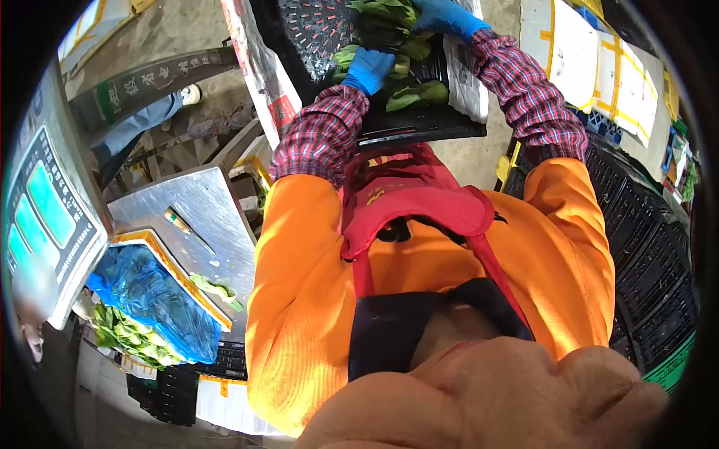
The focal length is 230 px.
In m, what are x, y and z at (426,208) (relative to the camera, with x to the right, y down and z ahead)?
(0.080, -0.031, 0.262)

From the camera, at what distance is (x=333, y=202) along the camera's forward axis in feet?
0.845

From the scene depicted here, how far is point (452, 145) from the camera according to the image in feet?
4.029

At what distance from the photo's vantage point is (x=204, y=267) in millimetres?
608

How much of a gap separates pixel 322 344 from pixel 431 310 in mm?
87

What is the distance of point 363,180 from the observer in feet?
1.593

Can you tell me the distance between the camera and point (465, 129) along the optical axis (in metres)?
0.365

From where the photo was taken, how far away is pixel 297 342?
14.4 centimetres

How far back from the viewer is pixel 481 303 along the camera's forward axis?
16.3 cm

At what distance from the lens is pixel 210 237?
518 millimetres

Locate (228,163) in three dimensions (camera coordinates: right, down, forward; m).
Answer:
(-0.280, -0.154, 0.423)

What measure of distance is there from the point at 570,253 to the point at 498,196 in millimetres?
132

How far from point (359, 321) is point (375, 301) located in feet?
0.064

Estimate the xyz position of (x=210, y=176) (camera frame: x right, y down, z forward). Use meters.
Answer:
(-0.308, -0.121, 0.393)

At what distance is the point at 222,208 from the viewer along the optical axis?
1.501ft
